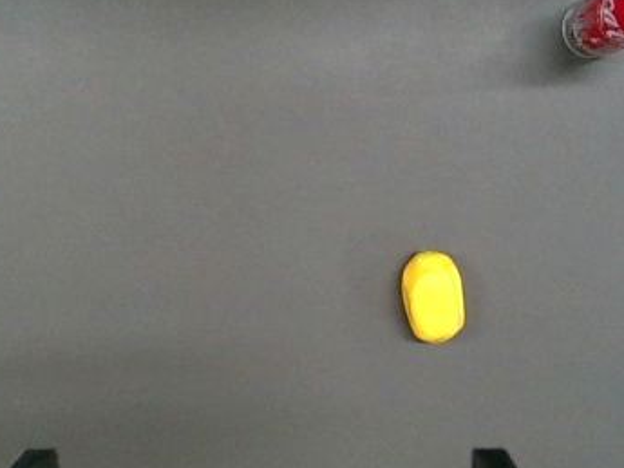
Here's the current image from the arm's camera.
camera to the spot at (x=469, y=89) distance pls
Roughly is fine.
The spot at (x=469, y=89) appears at a camera distance of 61 centimetres.
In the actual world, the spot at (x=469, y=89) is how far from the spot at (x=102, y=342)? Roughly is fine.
The straight-line distance between the spot at (x=469, y=89) and the spot at (x=102, y=342) is 40 centimetres.
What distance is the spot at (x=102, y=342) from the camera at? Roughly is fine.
The distance between the lens and the spot at (x=102, y=342) is 64 centimetres.
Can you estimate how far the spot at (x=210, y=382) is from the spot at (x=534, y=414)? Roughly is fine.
The 3D distance between the spot at (x=534, y=414) and the spot at (x=210, y=382) comes to 30 centimetres.
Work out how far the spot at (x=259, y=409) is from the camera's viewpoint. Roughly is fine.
The estimated depth of the spot at (x=259, y=409) from the camera is 65 centimetres.
